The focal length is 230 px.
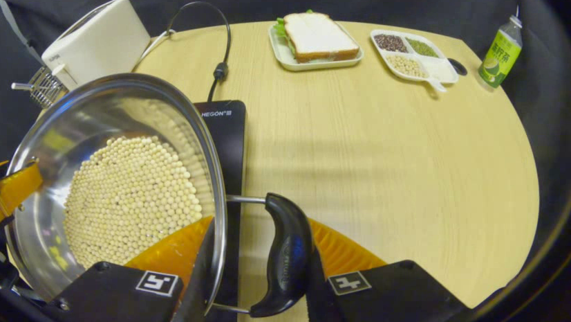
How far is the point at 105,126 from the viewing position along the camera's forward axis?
0.18 metres

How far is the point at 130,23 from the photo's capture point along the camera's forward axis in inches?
11.22

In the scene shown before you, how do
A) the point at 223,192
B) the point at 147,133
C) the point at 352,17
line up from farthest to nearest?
the point at 352,17 → the point at 147,133 → the point at 223,192

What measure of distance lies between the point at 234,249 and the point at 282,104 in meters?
0.22

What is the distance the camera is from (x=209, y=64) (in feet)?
1.10

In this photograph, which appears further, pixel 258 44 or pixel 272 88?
pixel 258 44

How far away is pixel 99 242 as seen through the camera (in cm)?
15.0

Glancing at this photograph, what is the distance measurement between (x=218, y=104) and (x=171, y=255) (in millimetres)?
185

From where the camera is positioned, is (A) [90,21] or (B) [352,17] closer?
(A) [90,21]

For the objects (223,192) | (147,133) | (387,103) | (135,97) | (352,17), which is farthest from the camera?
(352,17)

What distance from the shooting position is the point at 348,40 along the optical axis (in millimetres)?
307

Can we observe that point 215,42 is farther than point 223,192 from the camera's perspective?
Yes

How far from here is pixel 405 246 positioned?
0.21 metres

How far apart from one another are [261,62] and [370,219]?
1.017 ft

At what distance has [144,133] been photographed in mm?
196

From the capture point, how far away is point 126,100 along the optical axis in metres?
0.17

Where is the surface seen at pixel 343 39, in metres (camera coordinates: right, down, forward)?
(0.104, -0.220, 0.307)

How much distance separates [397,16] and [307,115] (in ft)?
1.72

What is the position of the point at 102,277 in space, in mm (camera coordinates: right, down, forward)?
(-66, 56, 52)

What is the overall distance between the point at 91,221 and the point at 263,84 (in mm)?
311

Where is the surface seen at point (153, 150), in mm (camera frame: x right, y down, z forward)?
(-131, -9, 195)

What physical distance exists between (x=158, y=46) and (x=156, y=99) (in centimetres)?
36.3

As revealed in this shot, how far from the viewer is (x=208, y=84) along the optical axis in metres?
0.31
